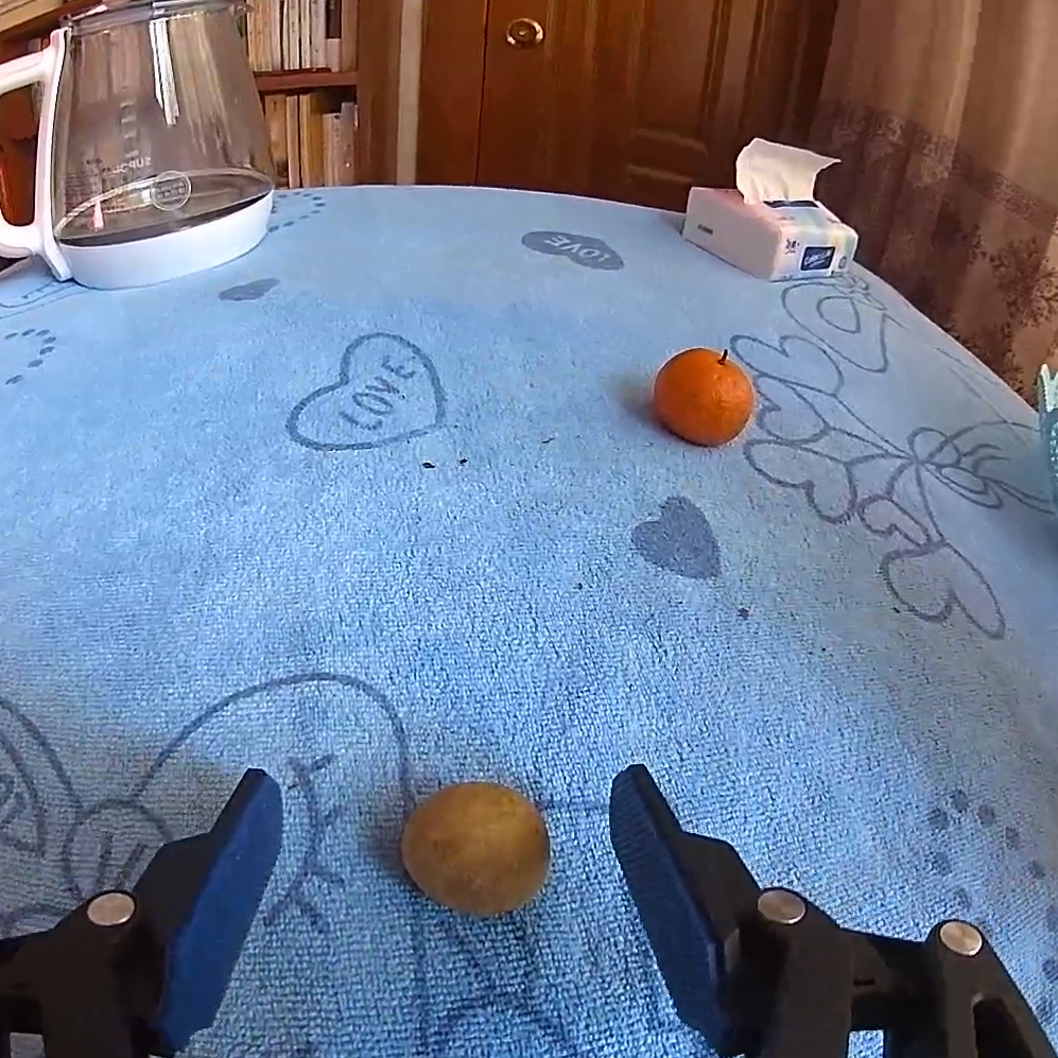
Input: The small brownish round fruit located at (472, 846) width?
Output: 2.8cm
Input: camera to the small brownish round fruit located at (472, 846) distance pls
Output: 11.2cm
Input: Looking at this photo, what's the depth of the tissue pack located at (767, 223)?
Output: 36.4cm
